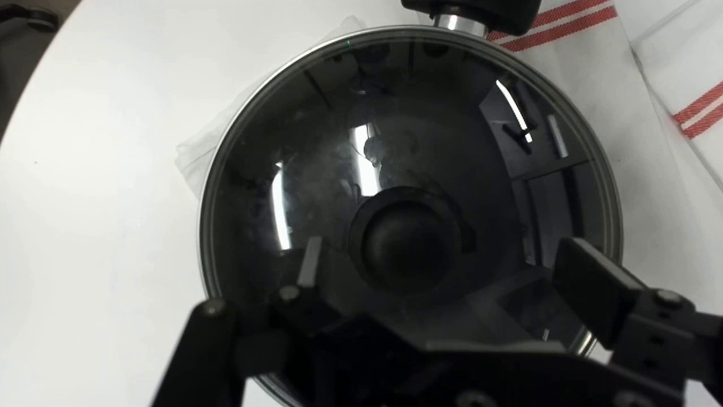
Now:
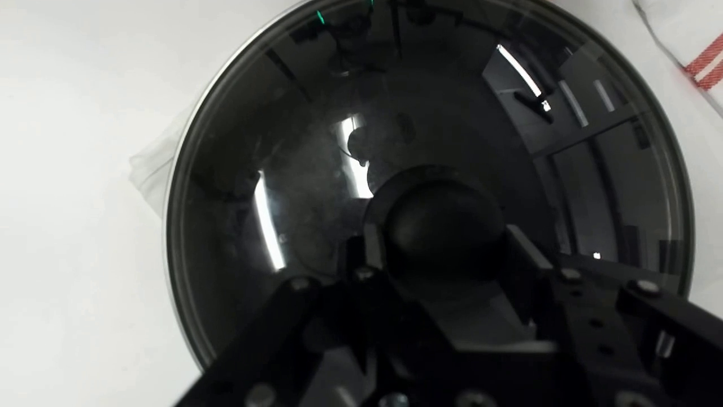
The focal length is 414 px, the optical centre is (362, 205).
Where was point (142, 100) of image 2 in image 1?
[191, 97]
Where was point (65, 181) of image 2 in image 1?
[123, 159]
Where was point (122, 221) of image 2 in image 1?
[165, 198]
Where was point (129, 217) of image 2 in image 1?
[171, 195]
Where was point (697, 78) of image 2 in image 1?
[683, 126]
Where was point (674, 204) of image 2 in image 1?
[615, 242]
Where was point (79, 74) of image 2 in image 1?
[142, 70]
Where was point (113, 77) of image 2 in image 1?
[169, 75]
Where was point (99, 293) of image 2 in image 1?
[141, 255]
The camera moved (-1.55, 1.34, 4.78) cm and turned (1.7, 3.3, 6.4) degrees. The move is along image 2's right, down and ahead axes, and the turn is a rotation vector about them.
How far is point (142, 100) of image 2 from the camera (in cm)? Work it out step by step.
Match in image 1: (191, 97)
Lens distortion: small
Without the rotation = (191, 97) rotated by (-1.7, -3.3, -6.4) degrees = (153, 129)
Parallax in y = 129 - 100 = 29 px
Pixels from centre = 129 - 205 = -76 px
Depth = (focal length * move down - pixels from centre * move ahead) / parallax = (414 * 1.34 - (-76) * 4.78) / 29 = (554.76 - (-363.28)) / 29 = 918.04 / 29 = 31.7 cm
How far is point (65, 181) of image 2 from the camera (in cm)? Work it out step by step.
Match in image 1: (123, 159)
Lens distortion: small
Without the rotation = (123, 159) rotated by (-1.7, -3.3, -6.4) degrees = (87, 199)
Parallax in x = 87 - 65 = 22 px
Pixels from centre = 87 - 362 = -275 px
Depth = (focal length * move right - pixels from centre * move ahead) / parallax = (414 * (-1.55) - (-275) * 4.78) / 22 = (-641.7 - (-1314.5)) / 22 = 672.8 / 22 = 30.6 cm
